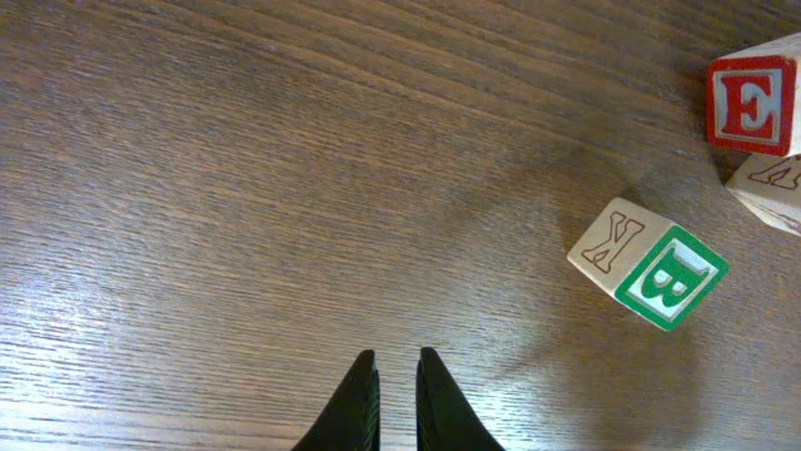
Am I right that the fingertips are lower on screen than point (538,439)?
No.
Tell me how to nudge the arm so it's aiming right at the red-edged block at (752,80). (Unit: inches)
4.2 inches to the right and 2.3 inches up should do it.
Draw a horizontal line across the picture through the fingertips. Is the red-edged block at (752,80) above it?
Yes.
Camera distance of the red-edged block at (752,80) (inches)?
4.8 inches.
